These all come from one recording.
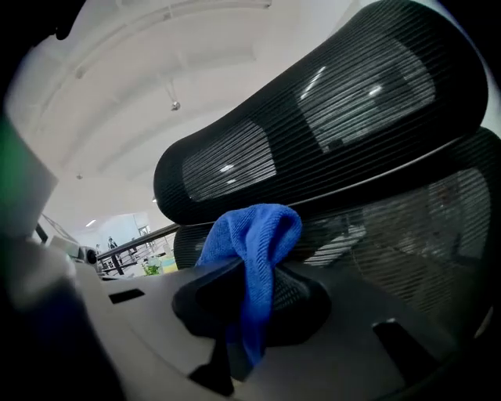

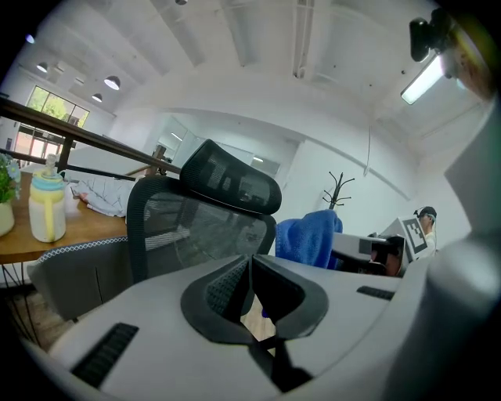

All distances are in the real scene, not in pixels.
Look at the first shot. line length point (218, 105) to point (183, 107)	96.9 cm
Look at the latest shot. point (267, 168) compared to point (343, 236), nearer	point (343, 236)
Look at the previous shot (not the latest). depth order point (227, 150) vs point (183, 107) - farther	point (183, 107)
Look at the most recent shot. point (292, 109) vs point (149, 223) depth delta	130.9 cm
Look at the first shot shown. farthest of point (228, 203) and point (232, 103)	point (232, 103)
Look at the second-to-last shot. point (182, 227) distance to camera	20.1 cm
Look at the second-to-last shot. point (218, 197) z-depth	13.4 cm
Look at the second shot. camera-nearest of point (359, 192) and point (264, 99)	point (359, 192)
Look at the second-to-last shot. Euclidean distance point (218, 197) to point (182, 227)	12.8 cm
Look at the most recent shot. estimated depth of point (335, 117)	140.1 cm
